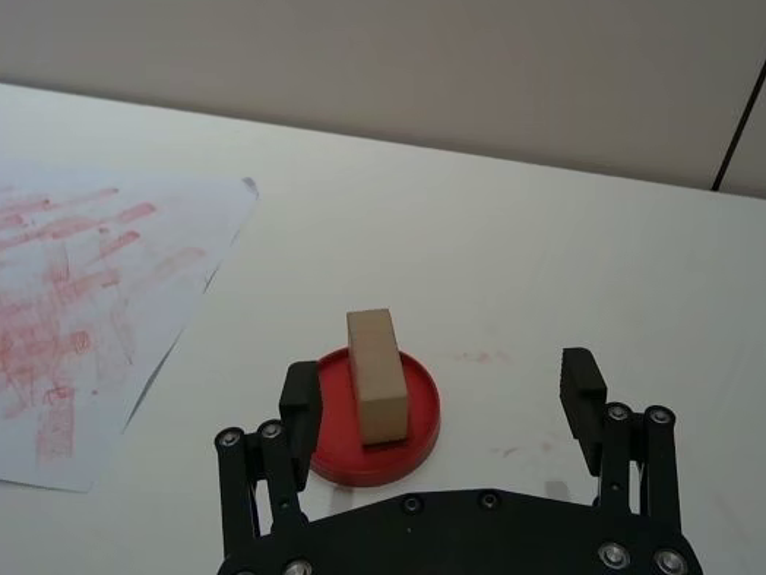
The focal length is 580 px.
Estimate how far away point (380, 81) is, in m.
0.40
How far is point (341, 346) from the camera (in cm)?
28.4
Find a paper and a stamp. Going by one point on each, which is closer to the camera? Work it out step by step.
Paper: at (47, 313), depth ≈ 28.2 cm
Stamp: at (376, 378), depth ≈ 22.6 cm
Depths: 22.6 < 28.2
Closer to the camera: stamp
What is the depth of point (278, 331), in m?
0.29
